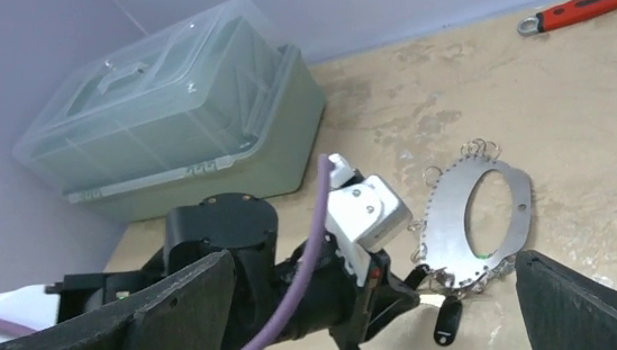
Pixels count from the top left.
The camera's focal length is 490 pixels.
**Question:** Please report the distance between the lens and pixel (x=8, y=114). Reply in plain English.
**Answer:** From the lens, pixel (x=8, y=114) is about 32.2 inches away.

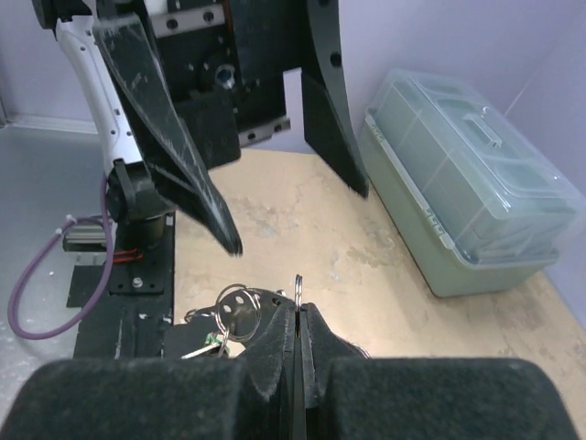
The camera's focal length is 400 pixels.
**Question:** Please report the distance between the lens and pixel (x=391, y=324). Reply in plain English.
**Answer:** From the lens, pixel (x=391, y=324) is about 24.0 inches away.

